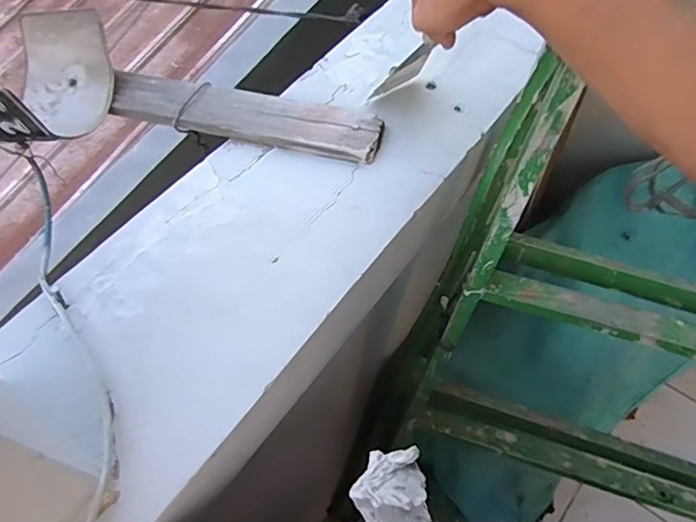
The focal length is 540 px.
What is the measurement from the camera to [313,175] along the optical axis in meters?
0.542

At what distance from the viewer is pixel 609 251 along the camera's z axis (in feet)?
3.318

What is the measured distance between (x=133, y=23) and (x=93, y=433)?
2.288m

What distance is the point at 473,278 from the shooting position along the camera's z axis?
58.3cm

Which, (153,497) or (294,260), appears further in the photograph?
(294,260)

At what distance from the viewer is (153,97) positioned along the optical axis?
1.997 ft

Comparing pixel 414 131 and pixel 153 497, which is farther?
pixel 414 131

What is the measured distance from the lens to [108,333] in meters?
0.451

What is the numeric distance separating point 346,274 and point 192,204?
0.577 feet

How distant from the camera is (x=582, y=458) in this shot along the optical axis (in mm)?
771

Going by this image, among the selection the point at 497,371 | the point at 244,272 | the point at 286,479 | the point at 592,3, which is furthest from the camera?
the point at 497,371

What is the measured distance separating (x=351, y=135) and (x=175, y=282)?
0.750 ft

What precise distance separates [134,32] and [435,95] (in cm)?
205.9

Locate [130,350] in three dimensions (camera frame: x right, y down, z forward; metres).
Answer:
(-0.182, 0.075, 0.444)

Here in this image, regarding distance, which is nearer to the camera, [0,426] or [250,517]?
[0,426]

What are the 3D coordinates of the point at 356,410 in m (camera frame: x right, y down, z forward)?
(0.013, 0.236, 0.840)

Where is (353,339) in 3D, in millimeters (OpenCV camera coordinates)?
(8, 119, 811)

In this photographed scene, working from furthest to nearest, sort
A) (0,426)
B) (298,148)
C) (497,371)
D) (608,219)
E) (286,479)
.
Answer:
1. (608,219)
2. (497,371)
3. (286,479)
4. (298,148)
5. (0,426)

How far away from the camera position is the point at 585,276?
24.90 inches

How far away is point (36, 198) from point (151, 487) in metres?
1.854

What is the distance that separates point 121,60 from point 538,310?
2.108m

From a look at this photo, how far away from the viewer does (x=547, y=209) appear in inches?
43.39

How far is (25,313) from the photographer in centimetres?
45.9
